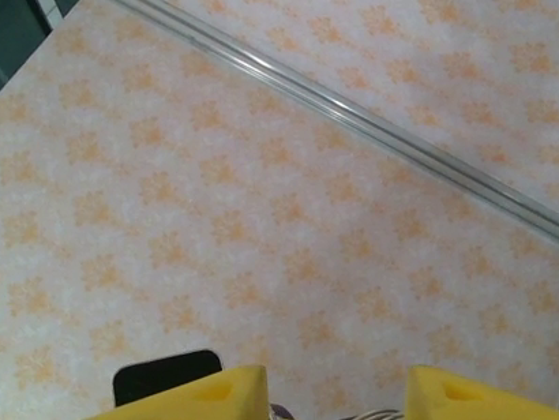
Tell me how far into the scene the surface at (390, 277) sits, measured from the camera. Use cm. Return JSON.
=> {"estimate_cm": 81.3}
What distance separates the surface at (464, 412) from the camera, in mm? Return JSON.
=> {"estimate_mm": 71}
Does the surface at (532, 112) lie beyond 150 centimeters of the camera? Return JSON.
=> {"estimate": false}
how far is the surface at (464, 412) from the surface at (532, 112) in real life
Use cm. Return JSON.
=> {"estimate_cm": 68.5}
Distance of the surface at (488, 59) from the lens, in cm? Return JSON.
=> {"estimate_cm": 62.5}
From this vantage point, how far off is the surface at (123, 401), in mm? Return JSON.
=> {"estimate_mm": 204}
